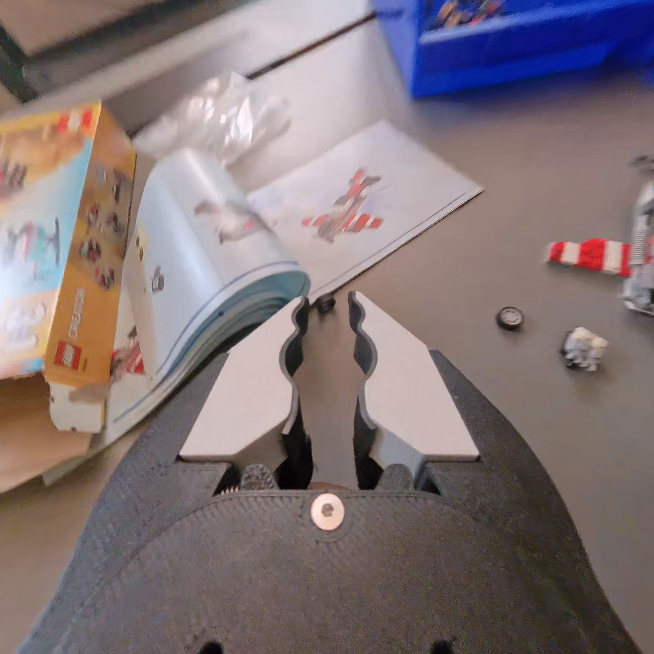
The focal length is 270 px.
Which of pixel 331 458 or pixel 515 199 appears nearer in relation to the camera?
pixel 331 458

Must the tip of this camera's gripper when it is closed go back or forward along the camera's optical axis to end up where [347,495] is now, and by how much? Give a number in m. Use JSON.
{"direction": "back", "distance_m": 0.100}

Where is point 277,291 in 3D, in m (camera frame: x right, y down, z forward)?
(-0.030, -0.021, 0.165)

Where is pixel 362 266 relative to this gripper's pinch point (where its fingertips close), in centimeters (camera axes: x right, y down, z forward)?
(2.7, -3.0, 5.6)

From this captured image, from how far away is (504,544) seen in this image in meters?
0.046

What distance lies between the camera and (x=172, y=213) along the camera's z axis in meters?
0.174

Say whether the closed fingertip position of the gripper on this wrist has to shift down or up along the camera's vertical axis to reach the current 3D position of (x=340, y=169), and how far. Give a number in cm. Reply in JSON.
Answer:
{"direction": "up", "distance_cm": 12.9}

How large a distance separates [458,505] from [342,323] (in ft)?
0.475

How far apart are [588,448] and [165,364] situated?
0.247 metres

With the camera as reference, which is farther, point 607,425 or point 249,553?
point 607,425

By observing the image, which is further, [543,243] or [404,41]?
[404,41]

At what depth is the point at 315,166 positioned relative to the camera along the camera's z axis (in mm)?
257

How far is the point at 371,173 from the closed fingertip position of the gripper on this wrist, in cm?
15.8

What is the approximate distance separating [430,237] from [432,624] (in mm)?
218

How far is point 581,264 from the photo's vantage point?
0.606 ft

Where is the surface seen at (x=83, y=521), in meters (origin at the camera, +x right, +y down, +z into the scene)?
(-0.143, 0.114, 0.161)

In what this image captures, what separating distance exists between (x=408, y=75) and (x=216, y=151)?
0.206 metres

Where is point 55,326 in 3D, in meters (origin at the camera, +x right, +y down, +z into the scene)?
(-0.161, -0.001, 0.162)

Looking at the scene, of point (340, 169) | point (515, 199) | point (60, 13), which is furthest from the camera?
point (60, 13)

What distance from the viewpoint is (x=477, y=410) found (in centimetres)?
7.4

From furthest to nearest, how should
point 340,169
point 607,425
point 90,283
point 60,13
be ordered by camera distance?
point 60,13 → point 340,169 → point 90,283 → point 607,425

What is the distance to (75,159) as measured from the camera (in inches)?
8.71

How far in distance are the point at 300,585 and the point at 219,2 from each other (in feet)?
6.631

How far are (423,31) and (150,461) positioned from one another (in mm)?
487

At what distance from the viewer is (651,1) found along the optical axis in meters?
0.218

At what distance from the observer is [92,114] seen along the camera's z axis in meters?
0.246

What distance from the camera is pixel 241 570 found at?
1.71 inches
